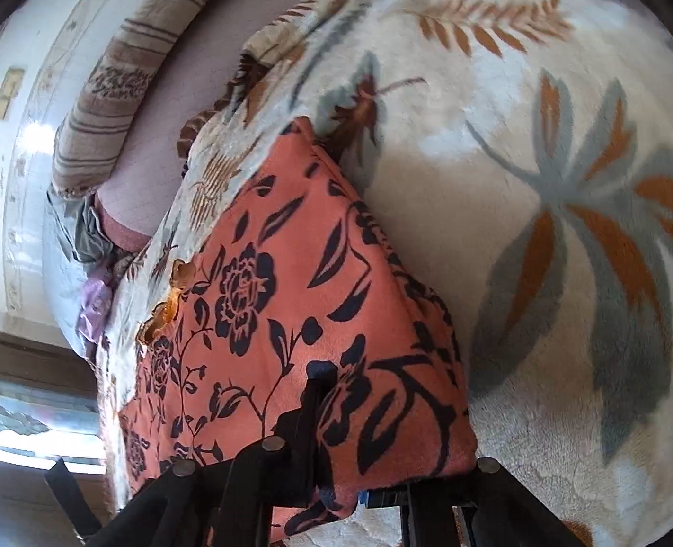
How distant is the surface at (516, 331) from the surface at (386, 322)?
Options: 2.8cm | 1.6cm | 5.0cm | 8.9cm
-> 5.0cm
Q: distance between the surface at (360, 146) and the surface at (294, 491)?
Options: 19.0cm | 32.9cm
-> 19.0cm
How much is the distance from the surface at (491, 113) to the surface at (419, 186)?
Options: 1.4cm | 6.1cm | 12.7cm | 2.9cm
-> 6.1cm
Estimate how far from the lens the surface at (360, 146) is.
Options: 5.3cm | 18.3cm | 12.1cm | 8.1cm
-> 18.3cm
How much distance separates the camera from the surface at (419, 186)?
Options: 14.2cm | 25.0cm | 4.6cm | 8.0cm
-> 14.2cm
